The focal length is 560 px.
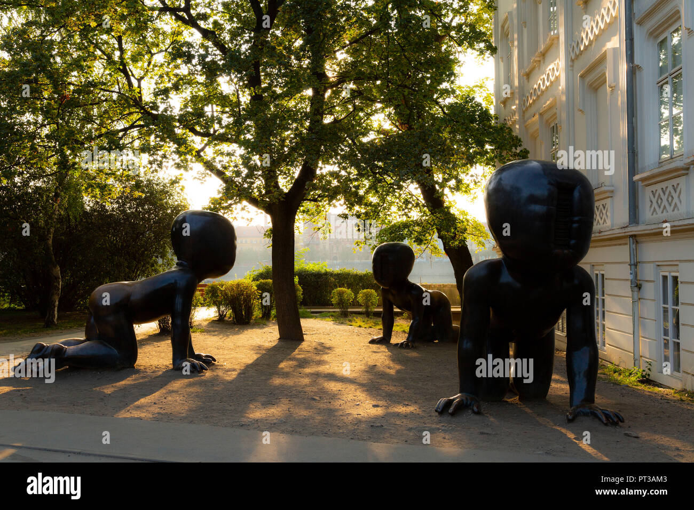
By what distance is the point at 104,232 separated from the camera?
18.4 m

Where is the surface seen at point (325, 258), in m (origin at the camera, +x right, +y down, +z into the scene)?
(-1.66, 0.27, 43.78)

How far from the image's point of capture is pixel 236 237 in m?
9.26

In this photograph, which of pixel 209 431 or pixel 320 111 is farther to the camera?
pixel 320 111

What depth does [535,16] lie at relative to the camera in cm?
1471

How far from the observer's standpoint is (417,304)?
39.1 ft

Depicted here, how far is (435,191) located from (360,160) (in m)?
3.91

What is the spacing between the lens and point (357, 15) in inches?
417

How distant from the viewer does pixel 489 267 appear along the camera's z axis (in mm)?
5691

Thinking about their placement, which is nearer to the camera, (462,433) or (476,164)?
(462,433)

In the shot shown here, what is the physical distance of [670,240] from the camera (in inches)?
306

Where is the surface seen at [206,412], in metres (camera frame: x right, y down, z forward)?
(-1.53, 1.72, 6.05)

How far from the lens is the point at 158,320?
14.1 metres

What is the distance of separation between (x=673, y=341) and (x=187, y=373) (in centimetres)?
706

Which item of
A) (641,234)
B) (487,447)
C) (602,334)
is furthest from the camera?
(602,334)

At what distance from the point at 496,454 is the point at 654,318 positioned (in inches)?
204

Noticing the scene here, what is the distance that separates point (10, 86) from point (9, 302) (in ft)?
38.5

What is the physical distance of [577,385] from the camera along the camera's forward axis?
550cm

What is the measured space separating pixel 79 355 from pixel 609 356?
28.9ft

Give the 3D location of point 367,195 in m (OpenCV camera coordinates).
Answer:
(0.43, -1.24, 11.62)

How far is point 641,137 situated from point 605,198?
1.44 metres

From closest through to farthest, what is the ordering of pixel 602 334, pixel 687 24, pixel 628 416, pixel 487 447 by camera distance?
1. pixel 487 447
2. pixel 628 416
3. pixel 687 24
4. pixel 602 334

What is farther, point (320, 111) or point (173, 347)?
point (320, 111)
